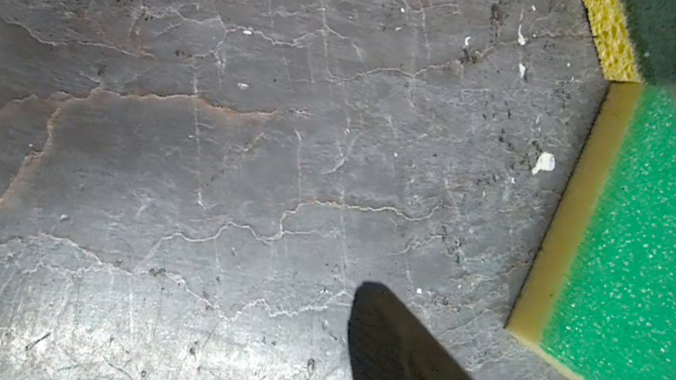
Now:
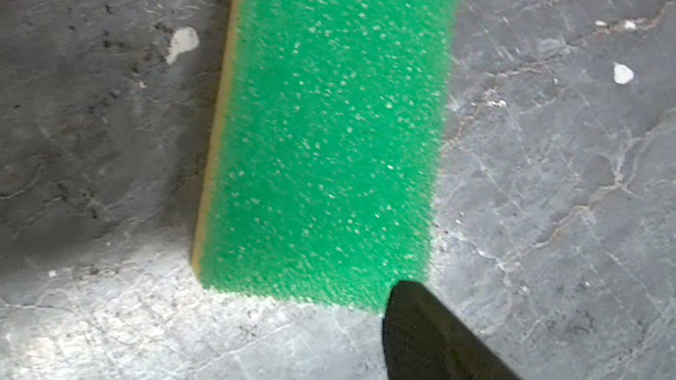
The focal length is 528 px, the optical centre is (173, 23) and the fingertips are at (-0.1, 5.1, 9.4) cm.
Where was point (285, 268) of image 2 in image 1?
[596, 363]
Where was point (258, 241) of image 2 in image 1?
[582, 335]
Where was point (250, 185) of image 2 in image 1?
[589, 291]
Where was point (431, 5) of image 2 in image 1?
out of view
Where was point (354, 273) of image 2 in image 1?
out of view
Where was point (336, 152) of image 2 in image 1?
[648, 294]
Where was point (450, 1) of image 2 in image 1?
out of view
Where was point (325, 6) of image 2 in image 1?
[669, 190]
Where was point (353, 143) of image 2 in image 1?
[659, 293]
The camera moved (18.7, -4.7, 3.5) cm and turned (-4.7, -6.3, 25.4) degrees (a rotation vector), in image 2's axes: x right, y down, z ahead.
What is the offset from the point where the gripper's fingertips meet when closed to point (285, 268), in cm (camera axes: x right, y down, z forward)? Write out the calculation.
Same point in image 1: (596, 363)
Lens distortion: small
Corrected for the turn = (596, 363) rotated by (4.7, 6.3, -25.4) degrees = (791, 101)
Shift in x = 791 - 285 = 506 px
Pixels from centre = 791 - 173 = 618 px
Depth = (focal length · move right - pixels from centre · move ahead) / shift = (528 · 18.7 - 618 · 3.5) / 506 = (9873.6 - 2163) / 506 = 7710.6 / 506 = 15.2 cm
Right of the camera ≈ 3.2 cm
Down from the camera ≈ 6.6 cm
Offset = (right, down, depth) - fingertips = (3.2, 6.6, 15.2) - (-0.1, 5.1, 9.4) = (3.3, 1.5, 5.8) cm
Between the fingers? no
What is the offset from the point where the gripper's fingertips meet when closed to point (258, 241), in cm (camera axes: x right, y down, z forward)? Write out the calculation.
Same point in image 1: (582, 335)
Lens distortion: small
Corrected for the turn = (582, 335) rotated by (4.7, 6.3, -25.4) degrees = (764, 81)
Shift in x = 764 - 258 = 506 px
Pixels from centre = 764 - 173 = 591 px
Depth = (focal length · move right - pixels from centre · move ahead) / shift = (528 · 18.7 - 591 · 3.5) / 506 = (9873.6 - 2068.5) / 506 = 7805.1 / 506 = 15.4 cm
Right of the camera ≈ 2.5 cm
Down from the camera ≈ 6.0 cm
Offset = (right, down, depth) - fingertips = (2.5, 6.0, 15.4) - (-0.1, 5.1, 9.4) = (2.6, 0.9, 6.0) cm
Between the fingers? no
